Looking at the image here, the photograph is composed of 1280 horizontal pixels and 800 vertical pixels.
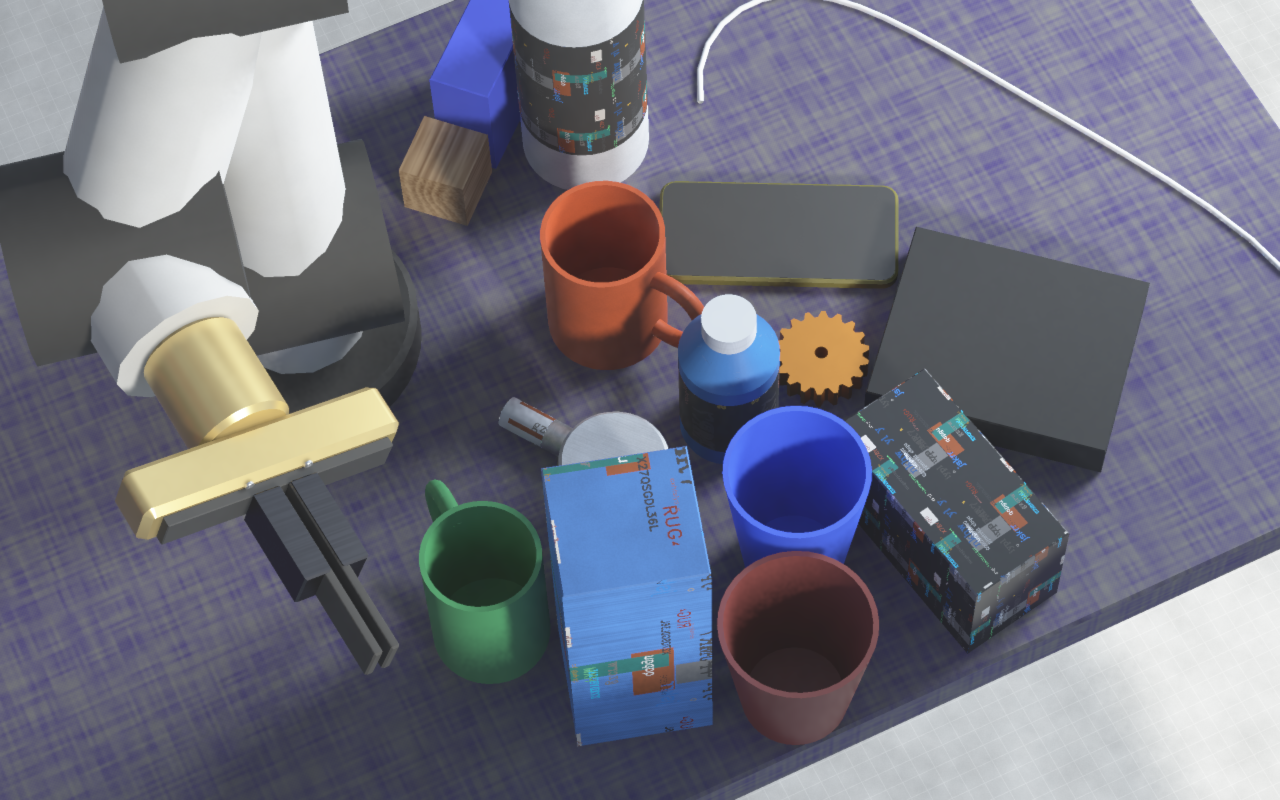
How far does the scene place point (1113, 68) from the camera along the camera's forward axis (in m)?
1.959

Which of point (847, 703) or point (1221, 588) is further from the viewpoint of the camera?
point (1221, 588)

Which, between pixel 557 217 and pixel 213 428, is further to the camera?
pixel 557 217

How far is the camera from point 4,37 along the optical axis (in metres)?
3.146

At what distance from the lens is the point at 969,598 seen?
5.648 feet

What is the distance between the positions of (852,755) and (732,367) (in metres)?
1.069

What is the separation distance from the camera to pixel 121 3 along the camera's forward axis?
4.973 feet

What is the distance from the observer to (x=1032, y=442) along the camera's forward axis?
5.970 feet

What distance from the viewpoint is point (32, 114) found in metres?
3.102

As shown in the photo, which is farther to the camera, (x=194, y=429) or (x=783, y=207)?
(x=783, y=207)

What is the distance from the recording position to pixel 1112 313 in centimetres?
184.7

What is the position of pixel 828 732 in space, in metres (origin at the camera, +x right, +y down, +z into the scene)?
(0.102, 0.180, 1.750)

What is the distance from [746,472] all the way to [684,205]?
8.68 inches

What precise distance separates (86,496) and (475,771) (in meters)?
0.282

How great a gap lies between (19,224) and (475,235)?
378 mm

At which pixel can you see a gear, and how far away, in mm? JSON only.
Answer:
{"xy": [822, 358], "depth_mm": 1850}

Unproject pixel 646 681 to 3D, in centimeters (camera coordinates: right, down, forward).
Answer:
(0.3, 14.7, 169.3)

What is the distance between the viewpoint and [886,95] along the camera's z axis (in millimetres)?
1953
